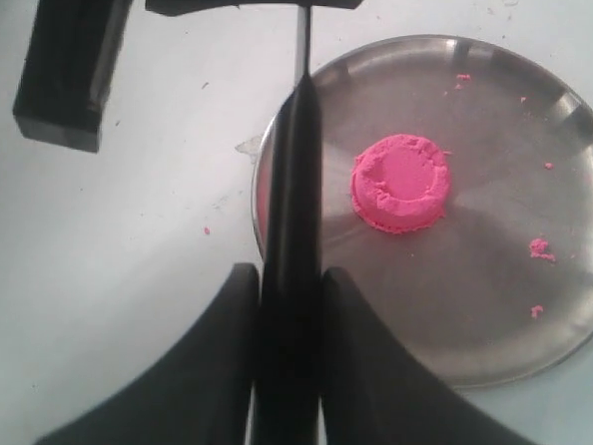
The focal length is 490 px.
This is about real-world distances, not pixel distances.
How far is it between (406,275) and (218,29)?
11.12 inches

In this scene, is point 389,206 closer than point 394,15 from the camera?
Yes

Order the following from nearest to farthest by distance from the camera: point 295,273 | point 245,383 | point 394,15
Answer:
point 245,383 < point 295,273 < point 394,15

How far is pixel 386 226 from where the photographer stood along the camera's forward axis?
0.35 m

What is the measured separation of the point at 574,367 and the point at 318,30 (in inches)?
12.85

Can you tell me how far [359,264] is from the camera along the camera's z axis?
1.141 ft

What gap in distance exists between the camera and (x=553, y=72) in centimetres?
39.4

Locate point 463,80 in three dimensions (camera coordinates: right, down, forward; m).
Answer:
(0.133, -0.113, 0.388)

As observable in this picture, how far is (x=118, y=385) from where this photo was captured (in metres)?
0.34

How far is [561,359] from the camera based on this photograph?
1.027 ft

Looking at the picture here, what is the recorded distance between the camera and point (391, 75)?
1.299 ft

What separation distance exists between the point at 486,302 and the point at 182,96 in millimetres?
293

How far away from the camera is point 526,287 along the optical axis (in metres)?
0.33

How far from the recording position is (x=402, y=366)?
0.08 metres

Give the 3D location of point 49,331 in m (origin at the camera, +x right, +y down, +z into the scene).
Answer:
(-0.177, 0.078, 0.360)

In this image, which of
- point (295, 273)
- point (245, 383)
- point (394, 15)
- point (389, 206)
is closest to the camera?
point (245, 383)

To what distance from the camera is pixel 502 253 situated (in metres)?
0.34

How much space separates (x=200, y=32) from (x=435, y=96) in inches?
8.76

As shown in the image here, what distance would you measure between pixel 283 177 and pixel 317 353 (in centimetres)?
5.1

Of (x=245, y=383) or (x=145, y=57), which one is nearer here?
(x=245, y=383)

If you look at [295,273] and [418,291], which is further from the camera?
[418,291]

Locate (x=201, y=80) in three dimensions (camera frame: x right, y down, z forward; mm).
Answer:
(-84, -126, 429)

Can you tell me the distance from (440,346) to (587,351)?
90mm
